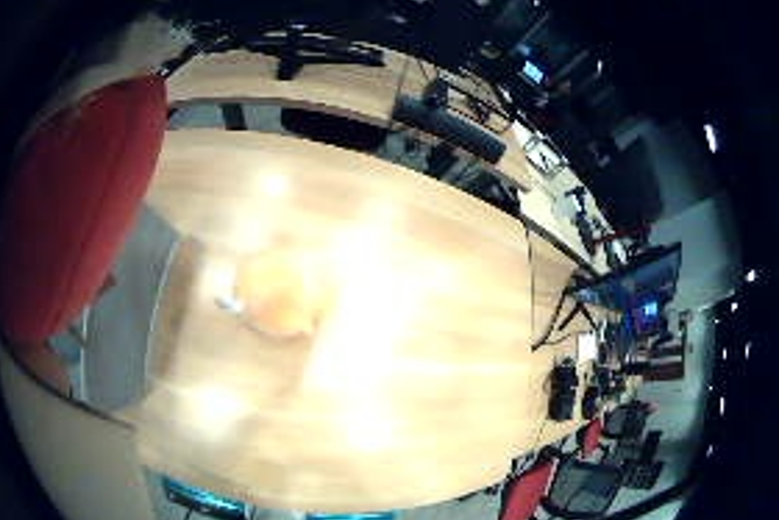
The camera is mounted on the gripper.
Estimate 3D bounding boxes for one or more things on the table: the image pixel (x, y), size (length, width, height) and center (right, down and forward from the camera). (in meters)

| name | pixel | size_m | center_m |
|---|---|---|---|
| orange round object | [282, 293] | [0.125, 0.111, 0.102] | [-0.146, 0.048, 0.267] |

